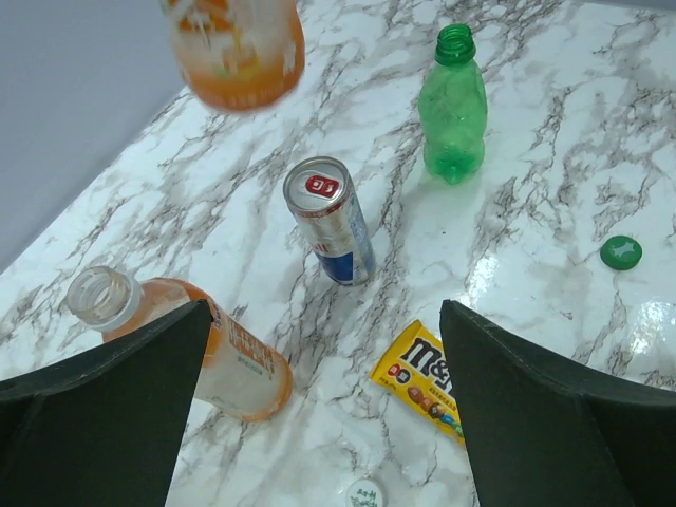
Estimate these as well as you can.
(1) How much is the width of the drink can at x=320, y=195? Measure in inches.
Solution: about 1.9 inches
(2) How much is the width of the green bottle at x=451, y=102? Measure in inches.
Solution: about 2.2 inches
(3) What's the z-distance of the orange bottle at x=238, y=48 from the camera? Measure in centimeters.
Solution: about 17.5 centimeters
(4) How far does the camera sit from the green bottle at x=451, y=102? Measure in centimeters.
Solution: about 35.0 centimeters
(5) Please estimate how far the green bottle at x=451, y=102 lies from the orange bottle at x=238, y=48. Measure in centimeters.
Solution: about 22.7 centimeters
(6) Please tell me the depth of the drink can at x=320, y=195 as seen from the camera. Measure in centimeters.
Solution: about 30.4 centimeters
